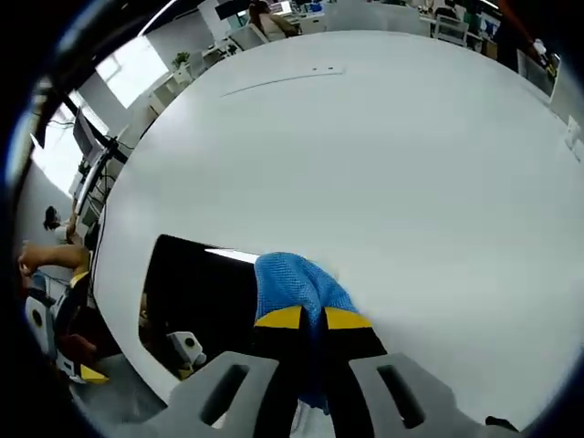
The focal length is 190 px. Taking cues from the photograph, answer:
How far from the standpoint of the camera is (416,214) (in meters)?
0.139

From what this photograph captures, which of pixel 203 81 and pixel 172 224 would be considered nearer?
pixel 172 224

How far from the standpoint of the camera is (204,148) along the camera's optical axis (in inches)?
10.12

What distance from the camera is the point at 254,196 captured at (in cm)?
18.6

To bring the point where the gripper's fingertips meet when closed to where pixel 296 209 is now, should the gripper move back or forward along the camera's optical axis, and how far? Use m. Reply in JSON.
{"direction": "forward", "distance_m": 0.040}

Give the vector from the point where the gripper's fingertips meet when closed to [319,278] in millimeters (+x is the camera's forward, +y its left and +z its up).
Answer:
(-15, 0, 21)

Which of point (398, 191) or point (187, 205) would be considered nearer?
point (398, 191)

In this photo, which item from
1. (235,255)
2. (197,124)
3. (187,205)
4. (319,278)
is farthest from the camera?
(197,124)

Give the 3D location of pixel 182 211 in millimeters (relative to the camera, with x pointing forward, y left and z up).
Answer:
(209, 150, 13)

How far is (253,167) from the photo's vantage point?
0.206 m

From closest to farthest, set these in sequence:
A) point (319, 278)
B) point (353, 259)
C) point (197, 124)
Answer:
point (319, 278)
point (353, 259)
point (197, 124)

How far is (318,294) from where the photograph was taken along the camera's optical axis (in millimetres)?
106

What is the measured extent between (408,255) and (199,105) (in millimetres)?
523

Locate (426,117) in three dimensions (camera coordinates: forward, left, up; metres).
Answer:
(0.183, -0.164, 0.136)

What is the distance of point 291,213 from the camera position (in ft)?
0.549

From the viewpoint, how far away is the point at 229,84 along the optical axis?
37.9 centimetres

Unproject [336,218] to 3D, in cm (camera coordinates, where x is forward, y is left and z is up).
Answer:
(15.5, -2.9, 0.2)

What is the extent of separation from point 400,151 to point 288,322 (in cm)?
18.4

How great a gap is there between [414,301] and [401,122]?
19.6 centimetres

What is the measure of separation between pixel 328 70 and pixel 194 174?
0.308 metres

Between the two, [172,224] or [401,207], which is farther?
[172,224]

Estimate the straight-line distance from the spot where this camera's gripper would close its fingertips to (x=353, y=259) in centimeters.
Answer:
4.0

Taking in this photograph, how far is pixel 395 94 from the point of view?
21.5cm

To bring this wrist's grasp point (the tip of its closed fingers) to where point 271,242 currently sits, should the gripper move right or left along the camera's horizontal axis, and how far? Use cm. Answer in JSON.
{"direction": "left", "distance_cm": 3.6}

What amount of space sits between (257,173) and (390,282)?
16.5 cm

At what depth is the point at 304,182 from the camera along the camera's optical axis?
0.178 meters

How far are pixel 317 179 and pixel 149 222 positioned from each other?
25.4cm
